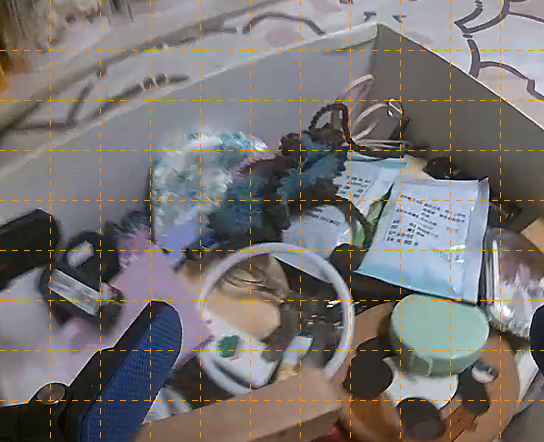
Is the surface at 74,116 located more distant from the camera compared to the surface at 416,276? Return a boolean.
true
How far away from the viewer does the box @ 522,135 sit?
about 8.5 inches
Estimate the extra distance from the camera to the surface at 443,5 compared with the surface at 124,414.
about 17.1 inches
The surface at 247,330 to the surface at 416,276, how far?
about 3.7 inches
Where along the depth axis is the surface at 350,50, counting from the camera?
about 11.2 inches
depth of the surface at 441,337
about 6.9 inches
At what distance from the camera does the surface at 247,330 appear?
about 8.3 inches
